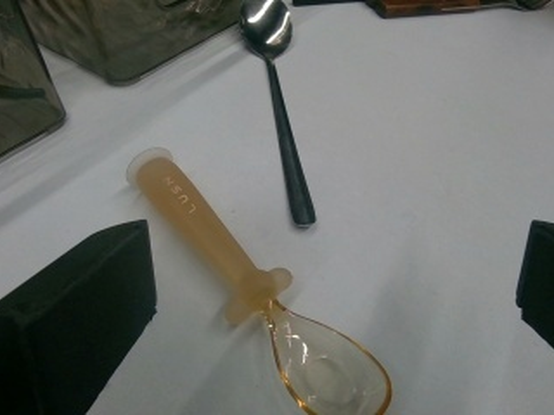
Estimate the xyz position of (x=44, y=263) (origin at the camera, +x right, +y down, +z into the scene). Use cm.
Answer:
(-8.6, 2.1, 14.5)

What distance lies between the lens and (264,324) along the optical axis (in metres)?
0.14

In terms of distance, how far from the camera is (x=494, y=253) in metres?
0.16

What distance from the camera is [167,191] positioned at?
150 millimetres

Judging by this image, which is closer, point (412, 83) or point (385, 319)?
point (385, 319)

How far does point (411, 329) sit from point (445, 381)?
21mm

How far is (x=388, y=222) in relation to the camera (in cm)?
16.9

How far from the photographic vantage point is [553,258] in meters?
0.07

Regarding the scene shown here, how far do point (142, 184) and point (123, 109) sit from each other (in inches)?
2.69

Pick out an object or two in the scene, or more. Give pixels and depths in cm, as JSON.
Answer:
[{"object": "amber plastic spoon", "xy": [229, 260], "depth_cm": 13.9}, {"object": "metal spoon", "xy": [284, 121], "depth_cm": 20.4}]

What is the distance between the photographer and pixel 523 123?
226mm

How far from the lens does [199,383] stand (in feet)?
0.40

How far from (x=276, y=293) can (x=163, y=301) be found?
4.1 centimetres

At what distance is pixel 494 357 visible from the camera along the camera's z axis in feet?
0.44

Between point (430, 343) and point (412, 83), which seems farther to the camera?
point (412, 83)

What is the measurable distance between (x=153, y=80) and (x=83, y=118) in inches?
1.79

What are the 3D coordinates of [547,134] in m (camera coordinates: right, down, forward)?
(0.168, -0.046, 0.221)

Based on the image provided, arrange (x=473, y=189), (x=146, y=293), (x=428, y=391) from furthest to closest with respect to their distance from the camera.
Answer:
(x=473, y=189)
(x=428, y=391)
(x=146, y=293)
